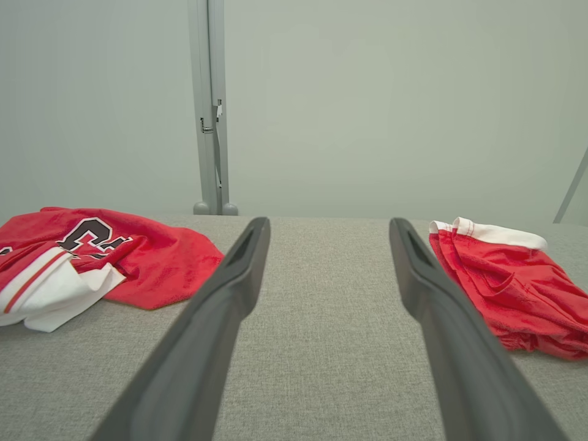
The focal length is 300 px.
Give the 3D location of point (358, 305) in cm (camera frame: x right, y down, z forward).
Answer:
(6.2, 8.1, 28.4)

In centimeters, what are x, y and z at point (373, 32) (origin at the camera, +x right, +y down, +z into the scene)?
(16.2, -38.3, 57.5)

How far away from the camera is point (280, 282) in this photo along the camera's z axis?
31.1 centimetres

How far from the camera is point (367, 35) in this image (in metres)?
0.579

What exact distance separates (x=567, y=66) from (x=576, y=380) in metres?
0.716

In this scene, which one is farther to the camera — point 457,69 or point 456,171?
point 456,171

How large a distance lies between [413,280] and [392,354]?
0.197 m

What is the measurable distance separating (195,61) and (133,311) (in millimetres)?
522

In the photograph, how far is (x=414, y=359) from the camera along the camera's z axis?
236mm

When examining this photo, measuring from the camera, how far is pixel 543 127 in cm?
65.5

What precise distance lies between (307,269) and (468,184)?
1.994ft

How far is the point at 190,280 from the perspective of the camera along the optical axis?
0.293m

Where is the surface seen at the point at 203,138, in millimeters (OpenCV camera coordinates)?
(-200, -185, 678)

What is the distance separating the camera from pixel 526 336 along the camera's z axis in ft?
0.764

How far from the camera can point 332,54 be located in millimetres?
598

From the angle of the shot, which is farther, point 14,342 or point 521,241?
point 521,241

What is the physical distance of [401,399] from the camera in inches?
8.29

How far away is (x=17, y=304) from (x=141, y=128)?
0.522m

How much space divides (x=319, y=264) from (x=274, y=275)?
55 millimetres

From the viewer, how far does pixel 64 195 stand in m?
0.726

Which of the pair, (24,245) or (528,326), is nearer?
(528,326)

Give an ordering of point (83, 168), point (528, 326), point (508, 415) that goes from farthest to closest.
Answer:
point (83, 168)
point (528, 326)
point (508, 415)

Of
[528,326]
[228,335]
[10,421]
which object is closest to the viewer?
[228,335]
